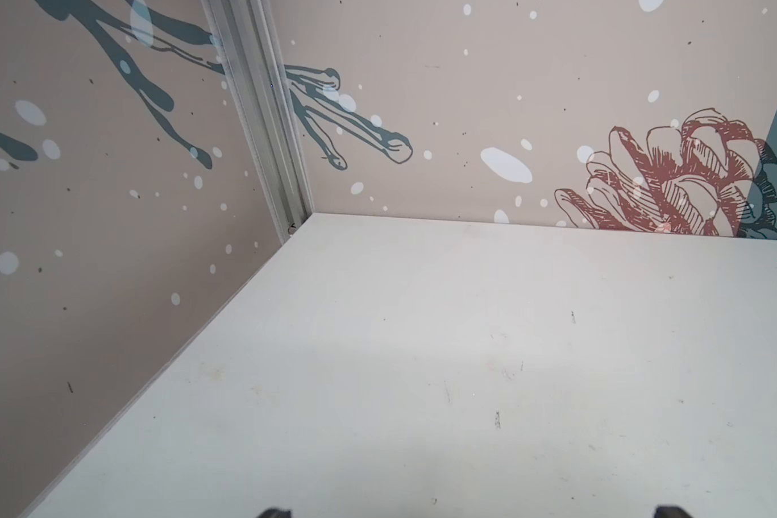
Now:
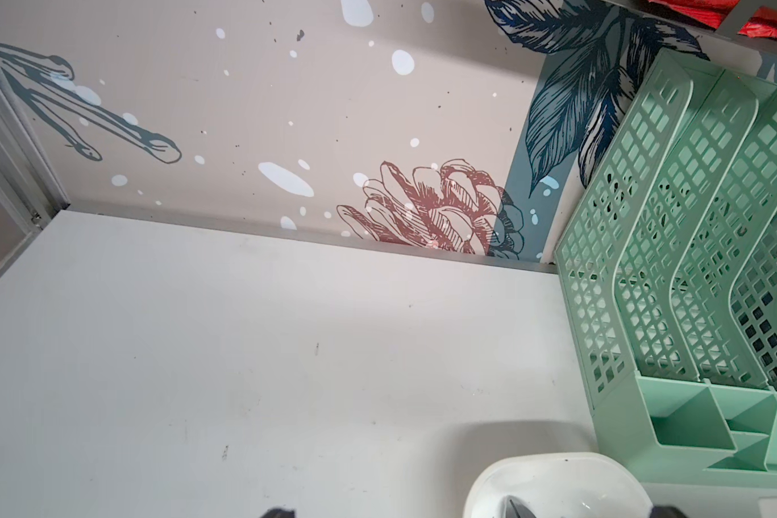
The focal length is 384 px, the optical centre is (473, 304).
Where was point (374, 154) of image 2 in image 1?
[603, 121]
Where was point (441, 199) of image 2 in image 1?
[680, 167]
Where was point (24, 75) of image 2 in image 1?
[304, 93]
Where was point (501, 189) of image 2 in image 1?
[761, 142]
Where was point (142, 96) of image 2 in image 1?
[389, 95]
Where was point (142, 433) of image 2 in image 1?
[400, 391]
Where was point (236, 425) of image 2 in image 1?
[501, 391]
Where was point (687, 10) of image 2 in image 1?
out of view
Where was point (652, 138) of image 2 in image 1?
out of view
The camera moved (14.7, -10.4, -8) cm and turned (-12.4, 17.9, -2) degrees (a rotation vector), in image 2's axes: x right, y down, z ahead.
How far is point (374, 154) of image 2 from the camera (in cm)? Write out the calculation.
Match in image 1: (603, 121)
Lens distortion: small, but non-square pixels can throw off triangulation
Depth by eye ≈ 48.2 cm
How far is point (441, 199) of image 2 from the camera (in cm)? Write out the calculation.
Match in image 1: (680, 167)
Lens distortion: small, but non-square pixels can throw off triangulation
Depth by eye ≈ 53.2 cm
